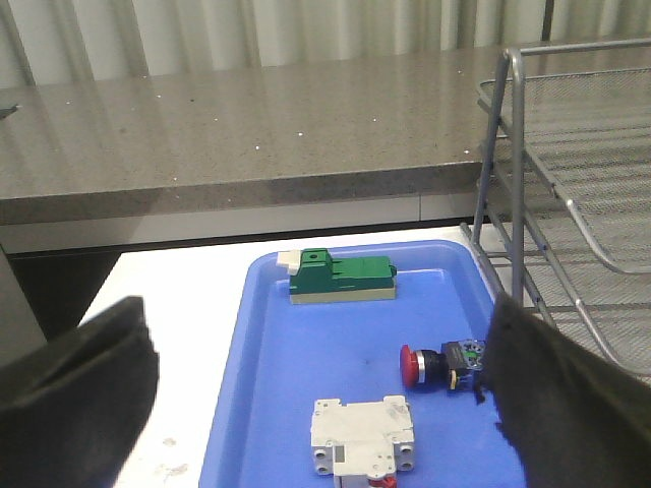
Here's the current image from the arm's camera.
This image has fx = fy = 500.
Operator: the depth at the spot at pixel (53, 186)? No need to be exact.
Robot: roughly 67cm
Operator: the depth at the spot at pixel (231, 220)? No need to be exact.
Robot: roughly 67cm
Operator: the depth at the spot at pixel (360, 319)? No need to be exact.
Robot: roughly 52cm
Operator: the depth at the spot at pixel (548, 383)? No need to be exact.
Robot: roughly 8cm
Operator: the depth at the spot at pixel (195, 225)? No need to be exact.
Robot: roughly 67cm
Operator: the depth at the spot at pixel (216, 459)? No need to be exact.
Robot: roughly 37cm
